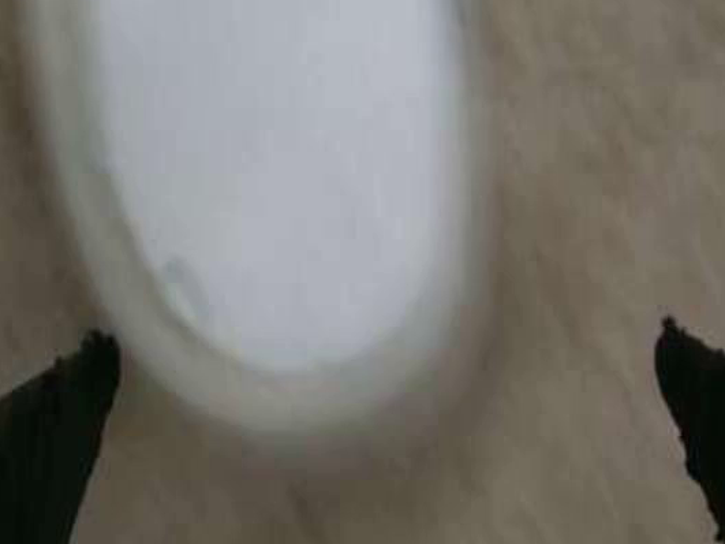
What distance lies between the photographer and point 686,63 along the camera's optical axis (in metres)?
0.219

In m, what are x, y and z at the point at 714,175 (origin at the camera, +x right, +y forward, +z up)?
(0.115, 0.224, 0.023)

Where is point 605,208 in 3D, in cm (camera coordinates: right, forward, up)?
(7.0, 19.8, 1.3)

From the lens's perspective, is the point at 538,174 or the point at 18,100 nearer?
the point at 18,100

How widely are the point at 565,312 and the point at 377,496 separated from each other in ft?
0.223

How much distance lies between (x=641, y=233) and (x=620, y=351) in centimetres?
2.8

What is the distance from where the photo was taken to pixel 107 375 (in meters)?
0.118

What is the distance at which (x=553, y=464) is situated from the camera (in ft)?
0.603

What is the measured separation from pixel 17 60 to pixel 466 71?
0.104m

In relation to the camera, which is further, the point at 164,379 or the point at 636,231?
the point at 636,231

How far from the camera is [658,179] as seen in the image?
8.27 inches

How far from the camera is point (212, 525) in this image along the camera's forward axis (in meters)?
0.147

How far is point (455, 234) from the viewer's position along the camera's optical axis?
0.169 m

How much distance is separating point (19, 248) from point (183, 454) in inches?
1.85

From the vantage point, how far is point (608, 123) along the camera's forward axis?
0.656 feet

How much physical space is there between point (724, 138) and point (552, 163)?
7.8cm

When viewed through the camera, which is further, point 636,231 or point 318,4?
point 636,231

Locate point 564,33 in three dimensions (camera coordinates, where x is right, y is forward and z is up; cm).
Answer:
(5.6, 19.3, 4.9)

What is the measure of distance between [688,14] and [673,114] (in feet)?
0.085

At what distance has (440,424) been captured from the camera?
6.62 inches

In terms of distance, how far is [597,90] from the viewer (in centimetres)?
19.9
